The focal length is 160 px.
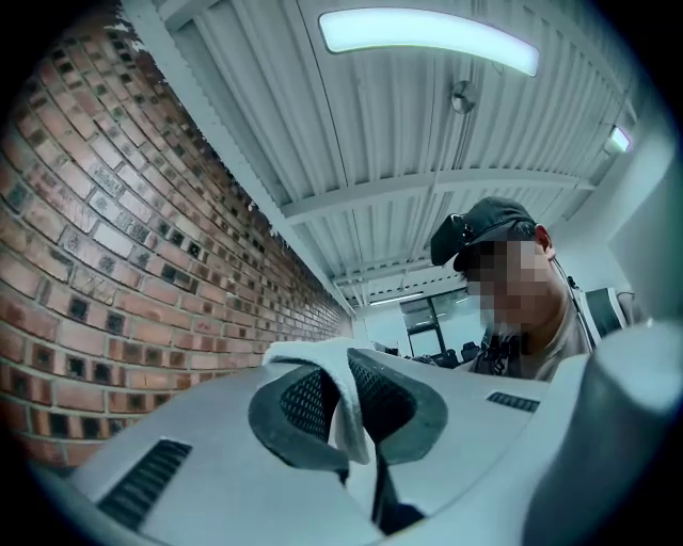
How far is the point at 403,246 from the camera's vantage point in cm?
237.2

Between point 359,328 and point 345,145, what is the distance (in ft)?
12.338

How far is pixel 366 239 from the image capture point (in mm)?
2111

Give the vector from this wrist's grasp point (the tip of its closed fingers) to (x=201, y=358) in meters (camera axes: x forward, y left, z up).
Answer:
(0.276, 0.448, -0.228)

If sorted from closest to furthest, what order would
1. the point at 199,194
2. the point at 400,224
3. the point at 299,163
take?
1. the point at 199,194
2. the point at 299,163
3. the point at 400,224

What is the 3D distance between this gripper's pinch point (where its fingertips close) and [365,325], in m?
4.071

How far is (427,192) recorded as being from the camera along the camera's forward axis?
126.4cm

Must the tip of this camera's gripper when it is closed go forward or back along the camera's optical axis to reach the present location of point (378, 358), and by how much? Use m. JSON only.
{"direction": "back", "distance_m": 0.019}

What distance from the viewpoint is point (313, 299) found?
163.4 centimetres

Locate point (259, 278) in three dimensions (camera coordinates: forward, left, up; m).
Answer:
(0.825, 0.427, -0.042)

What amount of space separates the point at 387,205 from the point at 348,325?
2738mm

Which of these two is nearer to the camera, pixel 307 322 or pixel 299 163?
pixel 299 163

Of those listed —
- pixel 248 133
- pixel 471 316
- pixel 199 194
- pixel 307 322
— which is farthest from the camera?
pixel 471 316

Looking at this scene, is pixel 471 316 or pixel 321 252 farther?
pixel 471 316

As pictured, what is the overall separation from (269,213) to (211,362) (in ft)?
3.147

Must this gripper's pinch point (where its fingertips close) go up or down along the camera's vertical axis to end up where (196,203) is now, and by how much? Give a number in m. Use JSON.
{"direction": "up", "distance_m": 0.313}

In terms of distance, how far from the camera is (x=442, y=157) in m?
1.070

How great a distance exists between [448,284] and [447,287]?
103 millimetres

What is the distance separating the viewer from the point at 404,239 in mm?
2215

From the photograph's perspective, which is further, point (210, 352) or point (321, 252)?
point (321, 252)

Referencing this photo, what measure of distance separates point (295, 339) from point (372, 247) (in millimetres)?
1695

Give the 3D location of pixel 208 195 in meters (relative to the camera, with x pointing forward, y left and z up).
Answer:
(0.530, 0.542, 0.316)

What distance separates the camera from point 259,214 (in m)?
0.928

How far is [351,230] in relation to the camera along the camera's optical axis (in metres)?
1.920

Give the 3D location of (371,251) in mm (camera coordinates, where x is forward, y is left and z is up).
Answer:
(2380, -497, 302)

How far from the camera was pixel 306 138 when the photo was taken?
3.115ft

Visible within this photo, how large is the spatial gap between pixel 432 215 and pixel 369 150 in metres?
1.212
